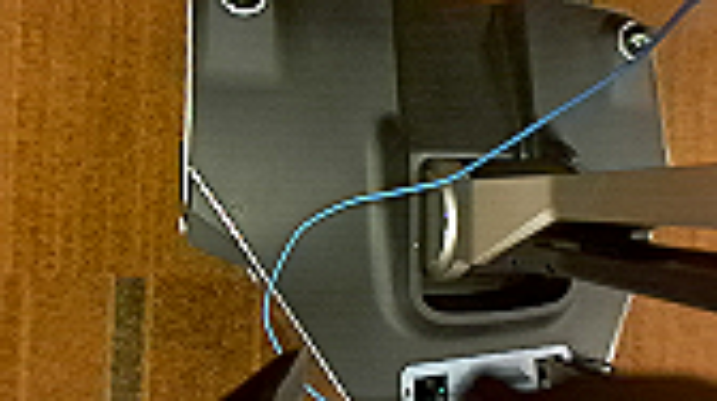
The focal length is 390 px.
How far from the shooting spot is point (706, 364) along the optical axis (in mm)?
1007

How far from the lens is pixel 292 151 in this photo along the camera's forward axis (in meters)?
0.41

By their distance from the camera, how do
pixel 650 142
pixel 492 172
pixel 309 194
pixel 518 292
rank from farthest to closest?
pixel 650 142 > pixel 518 292 > pixel 309 194 > pixel 492 172

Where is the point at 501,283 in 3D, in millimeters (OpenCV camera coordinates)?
(181, 105, 489)

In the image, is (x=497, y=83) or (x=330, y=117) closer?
(x=330, y=117)

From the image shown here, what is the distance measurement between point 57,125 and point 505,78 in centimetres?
68.4

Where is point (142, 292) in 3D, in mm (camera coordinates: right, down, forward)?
(-360, 153, 647)

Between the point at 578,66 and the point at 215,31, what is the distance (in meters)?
0.47

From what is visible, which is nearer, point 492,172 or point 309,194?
point 492,172

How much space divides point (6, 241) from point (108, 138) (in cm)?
21.6

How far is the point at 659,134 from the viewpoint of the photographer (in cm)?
56.9

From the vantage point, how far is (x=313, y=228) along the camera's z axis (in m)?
0.40

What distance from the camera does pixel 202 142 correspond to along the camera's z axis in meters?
0.39

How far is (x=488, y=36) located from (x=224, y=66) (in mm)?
357

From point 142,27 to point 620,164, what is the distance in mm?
773

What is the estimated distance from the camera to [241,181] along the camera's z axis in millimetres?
396

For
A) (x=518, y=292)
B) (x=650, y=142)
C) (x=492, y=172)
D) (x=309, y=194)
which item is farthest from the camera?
(x=650, y=142)

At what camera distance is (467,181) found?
13.25 inches

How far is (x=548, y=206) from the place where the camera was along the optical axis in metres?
0.28

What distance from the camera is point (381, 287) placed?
0.41 metres

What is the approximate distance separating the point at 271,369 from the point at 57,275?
67.9 cm

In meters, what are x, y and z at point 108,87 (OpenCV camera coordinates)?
(-0.408, -0.186, 0.633)

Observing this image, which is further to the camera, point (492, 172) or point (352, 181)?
point (352, 181)
